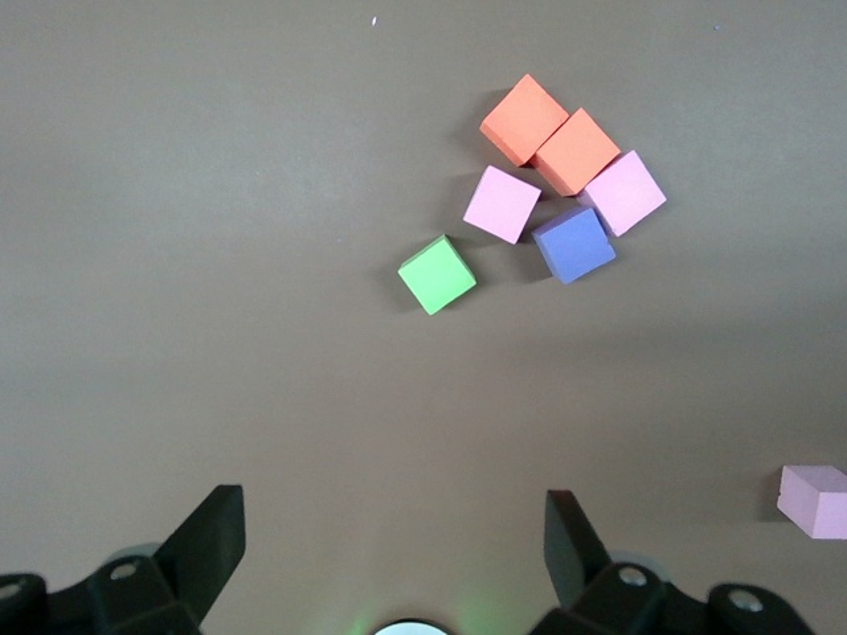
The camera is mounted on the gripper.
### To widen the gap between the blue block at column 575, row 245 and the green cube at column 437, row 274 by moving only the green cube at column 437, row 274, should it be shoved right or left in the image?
Left.

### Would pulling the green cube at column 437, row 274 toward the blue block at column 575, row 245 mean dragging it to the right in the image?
Yes.

